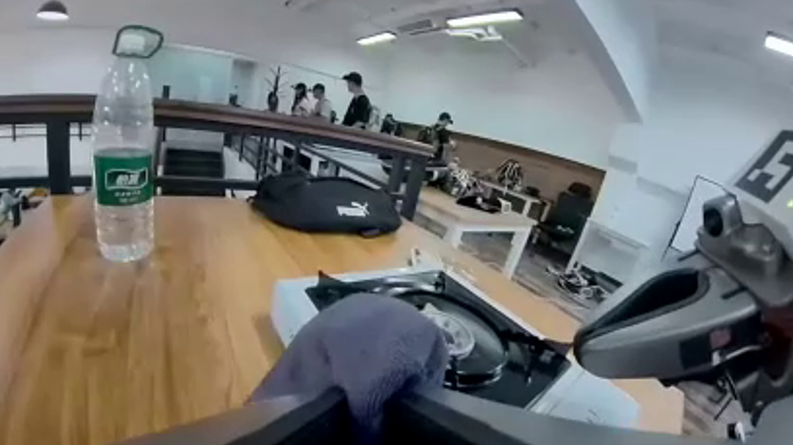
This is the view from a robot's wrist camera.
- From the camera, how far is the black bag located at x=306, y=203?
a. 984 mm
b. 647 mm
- b. 647 mm
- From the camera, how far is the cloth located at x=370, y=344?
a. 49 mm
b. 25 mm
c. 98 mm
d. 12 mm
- c. 98 mm
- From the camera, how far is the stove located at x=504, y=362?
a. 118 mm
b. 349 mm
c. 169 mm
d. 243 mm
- d. 243 mm
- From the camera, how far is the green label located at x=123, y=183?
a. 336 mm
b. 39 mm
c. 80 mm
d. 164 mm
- a. 336 mm
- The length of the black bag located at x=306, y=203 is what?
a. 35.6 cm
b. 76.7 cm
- a. 35.6 cm
